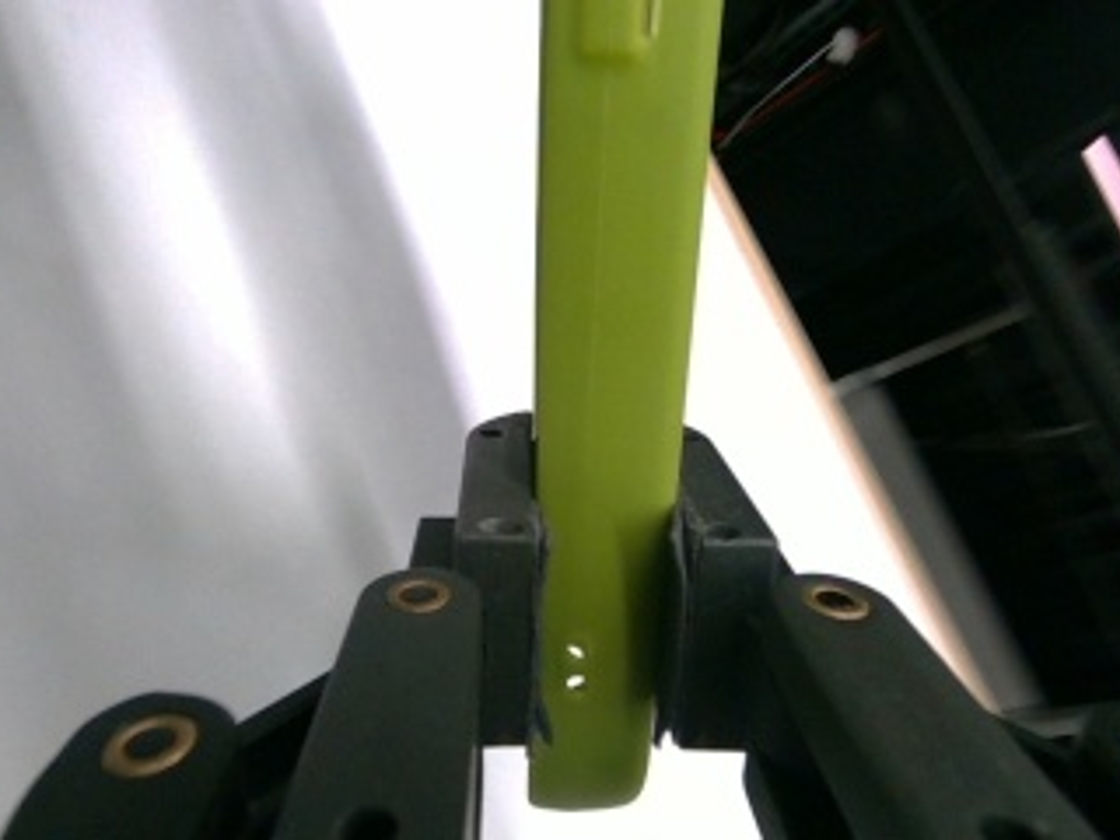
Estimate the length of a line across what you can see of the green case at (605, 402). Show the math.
Physical size ≈ 1.5 cm
Opposite edges: (537, 401), (680, 405)
Size in the image = √((680 - 537)² + (405 - 401)²) = 143 px
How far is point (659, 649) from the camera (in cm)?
8.5
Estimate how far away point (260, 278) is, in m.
0.172
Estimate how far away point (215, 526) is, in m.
0.141
